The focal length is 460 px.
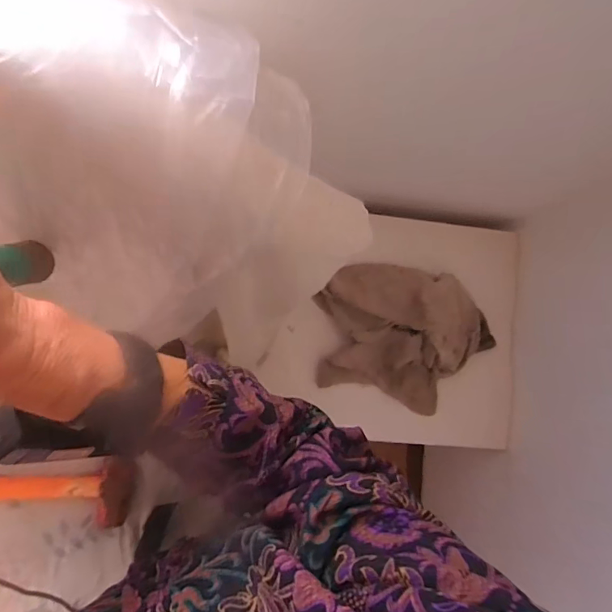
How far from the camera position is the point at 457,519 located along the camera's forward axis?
3.374 ft

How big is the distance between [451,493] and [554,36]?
35.38 inches

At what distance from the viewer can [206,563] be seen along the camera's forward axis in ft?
0.891

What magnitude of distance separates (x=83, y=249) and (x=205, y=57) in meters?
0.154

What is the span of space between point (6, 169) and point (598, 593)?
0.977 m

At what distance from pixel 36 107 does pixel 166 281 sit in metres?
0.135

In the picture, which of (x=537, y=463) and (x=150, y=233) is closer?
(x=150, y=233)

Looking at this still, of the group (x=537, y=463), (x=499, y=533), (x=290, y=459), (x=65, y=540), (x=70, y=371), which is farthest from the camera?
(x=499, y=533)

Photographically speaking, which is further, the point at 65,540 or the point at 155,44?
the point at 65,540

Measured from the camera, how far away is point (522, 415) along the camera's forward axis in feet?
2.429

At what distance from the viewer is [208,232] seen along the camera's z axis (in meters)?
0.299

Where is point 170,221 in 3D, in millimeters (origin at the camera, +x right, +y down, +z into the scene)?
(-86, -54, 288)

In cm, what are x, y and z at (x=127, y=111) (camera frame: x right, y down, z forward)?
(-9.7, -10.6, 24.6)

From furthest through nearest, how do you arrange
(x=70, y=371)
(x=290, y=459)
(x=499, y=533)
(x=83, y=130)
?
(x=499, y=533) → (x=290, y=459) → (x=83, y=130) → (x=70, y=371)

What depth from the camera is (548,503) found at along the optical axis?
0.761 metres

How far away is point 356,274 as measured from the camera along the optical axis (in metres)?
0.780

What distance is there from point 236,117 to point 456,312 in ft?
1.876

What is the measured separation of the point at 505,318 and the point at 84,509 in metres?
0.718

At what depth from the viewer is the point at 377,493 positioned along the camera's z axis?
260 mm

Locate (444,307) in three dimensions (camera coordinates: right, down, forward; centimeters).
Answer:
(22.5, 0.1, 73.8)

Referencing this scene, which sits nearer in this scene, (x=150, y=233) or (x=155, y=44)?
(x=155, y=44)

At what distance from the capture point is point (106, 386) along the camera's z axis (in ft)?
0.724

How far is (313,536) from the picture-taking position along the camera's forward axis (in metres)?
0.248
